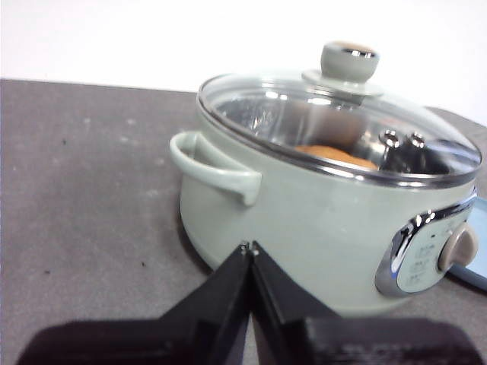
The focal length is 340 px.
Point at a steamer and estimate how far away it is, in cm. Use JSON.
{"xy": [304, 221], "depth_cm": 22.1}
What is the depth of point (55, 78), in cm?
67.1
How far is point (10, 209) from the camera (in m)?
0.333
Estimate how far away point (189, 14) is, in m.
0.708
